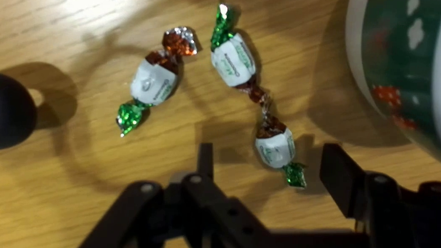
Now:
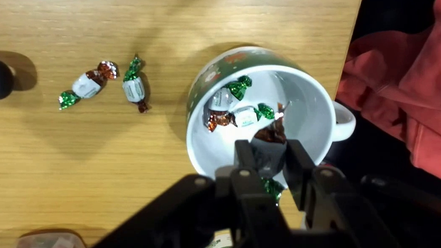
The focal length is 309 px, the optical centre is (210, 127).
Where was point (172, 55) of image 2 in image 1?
out of view
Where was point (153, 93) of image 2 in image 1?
[267, 64]
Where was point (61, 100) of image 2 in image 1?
[120, 120]
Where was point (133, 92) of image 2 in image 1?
[235, 63]
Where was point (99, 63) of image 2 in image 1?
[163, 35]
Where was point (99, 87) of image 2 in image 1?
[174, 77]
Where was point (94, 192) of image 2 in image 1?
out of view
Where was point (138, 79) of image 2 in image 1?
[238, 38]
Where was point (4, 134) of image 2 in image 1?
[56, 203]
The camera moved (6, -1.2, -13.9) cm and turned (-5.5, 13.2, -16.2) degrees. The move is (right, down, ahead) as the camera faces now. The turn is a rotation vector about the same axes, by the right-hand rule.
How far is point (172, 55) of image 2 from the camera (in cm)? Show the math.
Match in image 1: out of view, so can't triangulate
Depth by eye: about 28.9 cm
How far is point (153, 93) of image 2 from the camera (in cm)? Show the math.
Match in image 1: (267, 64)
Lens distortion: small
Corrected for the turn = (267, 64) rotated by (5.5, -13.2, 16.2) degrees = (216, 43)
Disparity in x = 216 - 153 = 63 px
Pixels from centre = 216 - 210 = 6 px
Depth = (focal length * move right - pixels from centre * move ahead) / disparity = (309 * 6 - 6 * (-13.9)) / 63 = (1854 - (-83.4)) / 63 = 1937.4 / 63 = 30.8 cm
